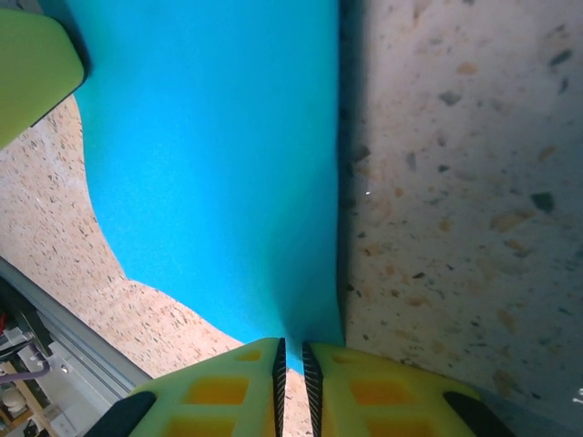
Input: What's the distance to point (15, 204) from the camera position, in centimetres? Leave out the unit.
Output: 21
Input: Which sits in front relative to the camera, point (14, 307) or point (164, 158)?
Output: point (164, 158)
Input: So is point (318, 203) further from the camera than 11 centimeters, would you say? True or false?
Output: False
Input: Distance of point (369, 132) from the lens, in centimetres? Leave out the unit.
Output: 6
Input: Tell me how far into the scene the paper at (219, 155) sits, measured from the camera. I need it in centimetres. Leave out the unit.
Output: 8
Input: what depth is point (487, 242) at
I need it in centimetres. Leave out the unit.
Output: 5
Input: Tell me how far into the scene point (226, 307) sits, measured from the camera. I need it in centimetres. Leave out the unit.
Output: 11
